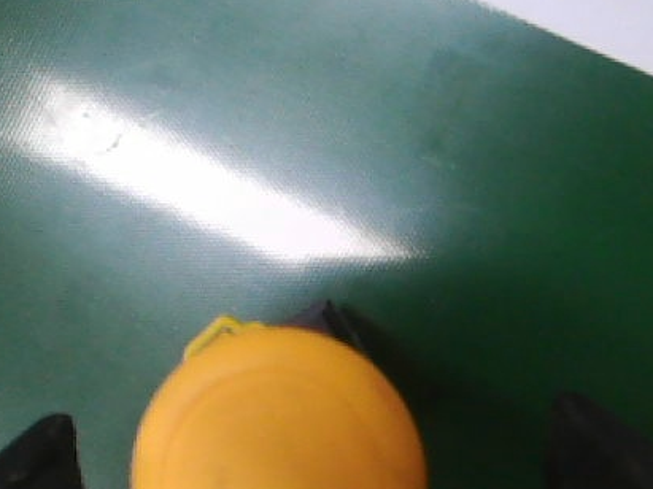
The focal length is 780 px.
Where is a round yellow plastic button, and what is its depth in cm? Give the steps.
Location: (280, 481)
Edge pixels: (132, 484), (425, 484)
Size in the image = 425 - 132 = 293 px
True size: about 3.8 cm
Depth = focal length * true size / size in the image = 780 * 3.8 / 293 = 10.1 cm
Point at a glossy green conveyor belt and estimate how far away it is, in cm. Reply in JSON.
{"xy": [75, 97], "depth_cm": 17.8}
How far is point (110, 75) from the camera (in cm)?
17.8
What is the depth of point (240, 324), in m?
0.170
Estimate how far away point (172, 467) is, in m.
0.098
